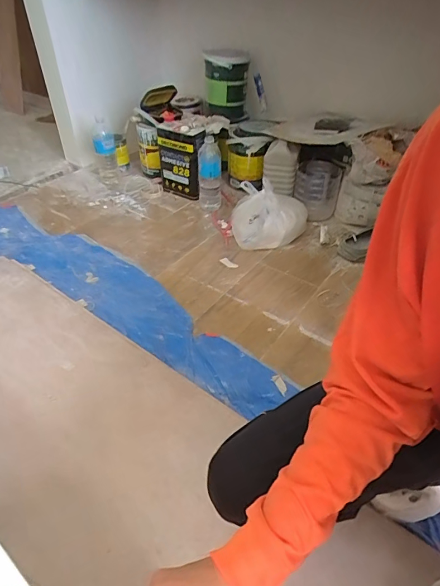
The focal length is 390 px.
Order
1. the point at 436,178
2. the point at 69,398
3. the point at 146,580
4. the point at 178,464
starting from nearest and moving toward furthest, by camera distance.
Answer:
1. the point at 436,178
2. the point at 146,580
3. the point at 178,464
4. the point at 69,398

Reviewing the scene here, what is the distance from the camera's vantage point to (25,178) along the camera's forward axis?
5.500 feet

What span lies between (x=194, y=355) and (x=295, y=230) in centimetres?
57.3

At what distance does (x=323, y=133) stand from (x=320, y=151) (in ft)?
0.369

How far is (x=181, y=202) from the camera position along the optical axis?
1444 mm

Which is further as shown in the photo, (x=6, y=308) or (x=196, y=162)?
(x=196, y=162)

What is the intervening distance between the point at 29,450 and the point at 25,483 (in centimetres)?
6.2

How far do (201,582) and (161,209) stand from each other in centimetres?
125.0

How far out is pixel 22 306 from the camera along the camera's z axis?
98.5 centimetres

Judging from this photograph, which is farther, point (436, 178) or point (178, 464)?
point (178, 464)

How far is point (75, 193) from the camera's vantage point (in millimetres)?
1522

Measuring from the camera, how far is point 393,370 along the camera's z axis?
36.1 centimetres

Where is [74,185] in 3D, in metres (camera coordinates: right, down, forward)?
(-0.584, -0.434, 1.564)

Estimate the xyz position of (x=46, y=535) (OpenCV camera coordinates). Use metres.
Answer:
(-0.264, 0.370, 0.593)

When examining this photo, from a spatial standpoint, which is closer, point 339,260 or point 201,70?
point 339,260

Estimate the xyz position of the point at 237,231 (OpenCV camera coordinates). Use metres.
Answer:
(0.051, -0.186, 1.175)

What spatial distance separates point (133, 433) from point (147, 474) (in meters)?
0.084

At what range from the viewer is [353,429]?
1.199ft

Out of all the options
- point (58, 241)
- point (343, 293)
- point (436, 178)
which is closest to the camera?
point (436, 178)

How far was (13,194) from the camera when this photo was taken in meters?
1.571

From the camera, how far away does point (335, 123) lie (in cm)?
130.3

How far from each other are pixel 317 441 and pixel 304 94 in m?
1.574

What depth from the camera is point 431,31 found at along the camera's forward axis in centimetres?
162.9
